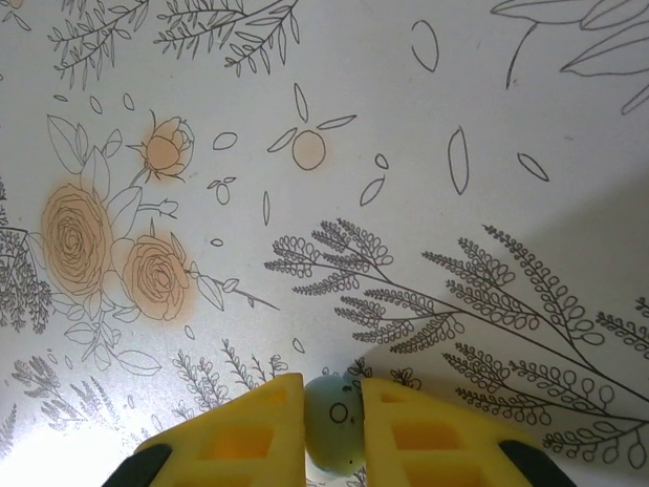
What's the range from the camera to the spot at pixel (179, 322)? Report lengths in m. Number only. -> 0.124
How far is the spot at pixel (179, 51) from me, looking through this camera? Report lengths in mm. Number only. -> 113
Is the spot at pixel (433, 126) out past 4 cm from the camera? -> yes
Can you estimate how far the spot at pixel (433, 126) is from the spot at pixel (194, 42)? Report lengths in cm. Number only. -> 7.1
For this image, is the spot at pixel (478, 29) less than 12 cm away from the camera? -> yes
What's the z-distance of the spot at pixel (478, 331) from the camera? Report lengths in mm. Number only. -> 84
